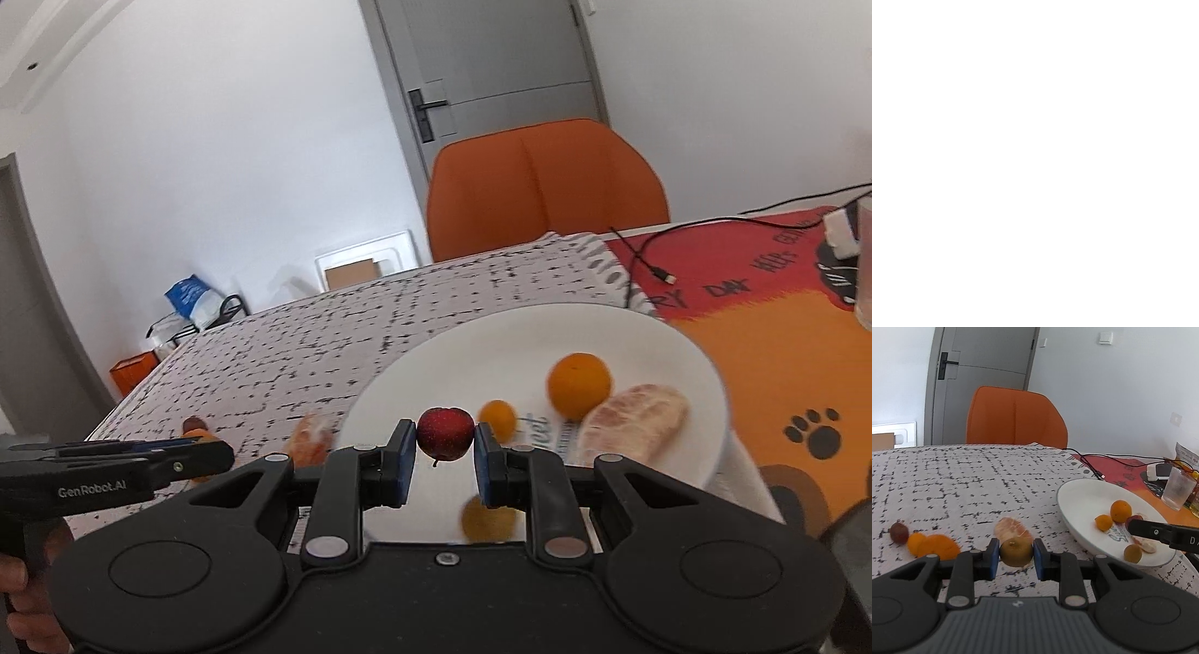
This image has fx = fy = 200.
between the dark red fruit at [899, 532] and the orange chair at [1016, 417] which is further from camera Answer: The orange chair.
Which of point [873, 410] and the small brownish-yellow fruit at [1015, 551] is at the front, depth-wise? Answer: Looks like the small brownish-yellow fruit at [1015, 551].
Compute the depth of the white plate at [1075, 494] in camera coordinates. Round it. Answer: 0.32 m or so.
